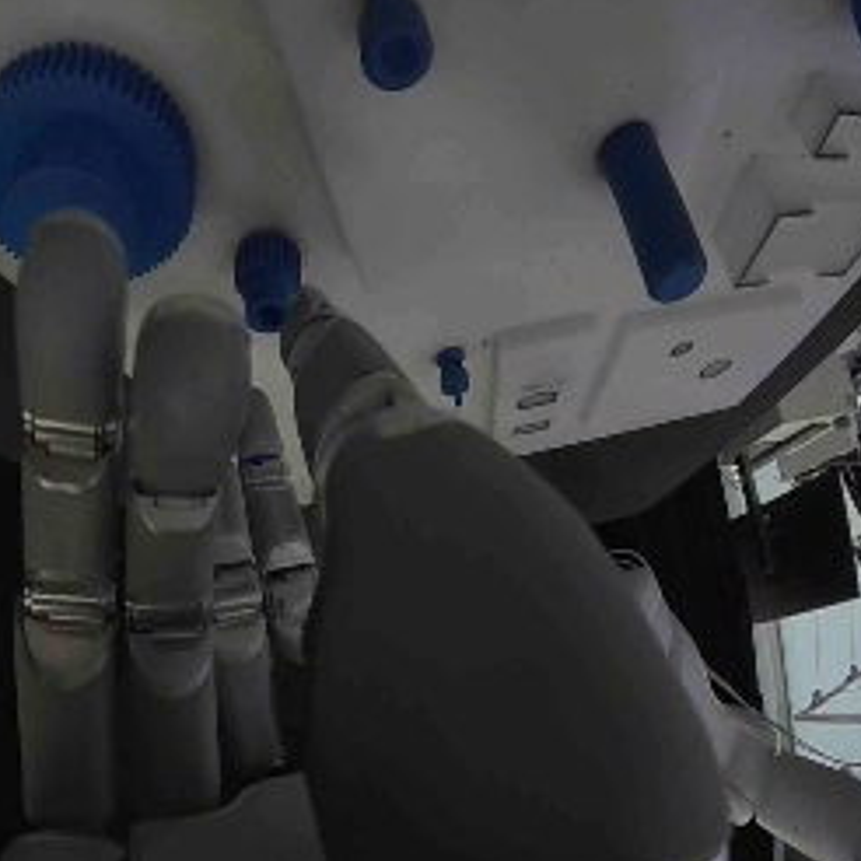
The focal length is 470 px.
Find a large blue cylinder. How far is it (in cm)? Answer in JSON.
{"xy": [659, 225], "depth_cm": 9.2}
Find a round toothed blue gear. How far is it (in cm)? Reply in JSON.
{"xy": [68, 124], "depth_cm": 8.0}
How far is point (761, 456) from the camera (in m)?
1.36
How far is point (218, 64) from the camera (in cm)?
8.9
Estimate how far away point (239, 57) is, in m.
0.09
